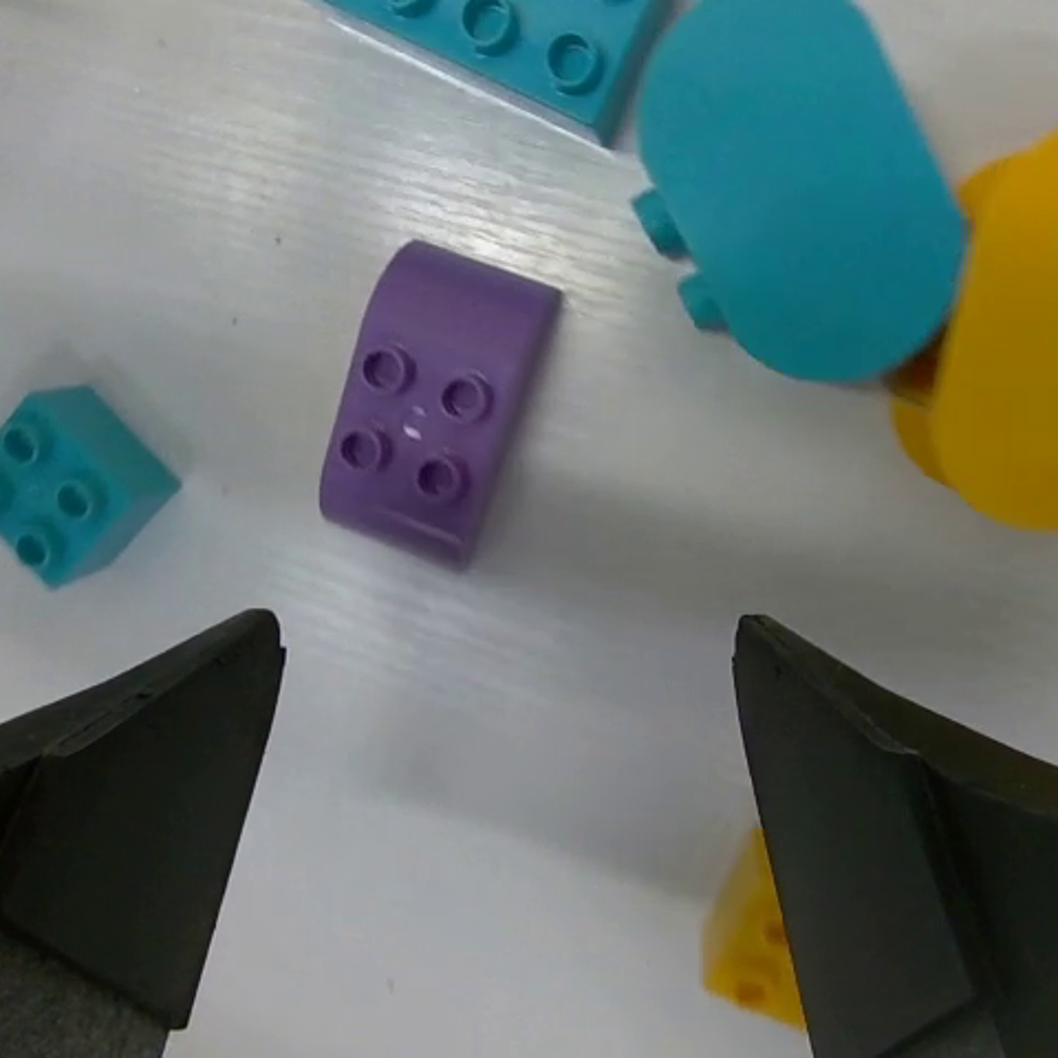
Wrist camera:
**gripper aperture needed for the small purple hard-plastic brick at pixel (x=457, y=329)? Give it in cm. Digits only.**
3.2

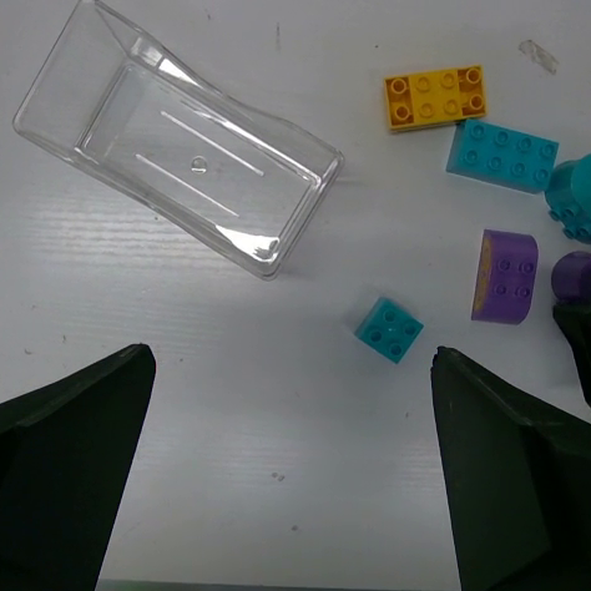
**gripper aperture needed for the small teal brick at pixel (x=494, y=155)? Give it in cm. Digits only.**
3.3

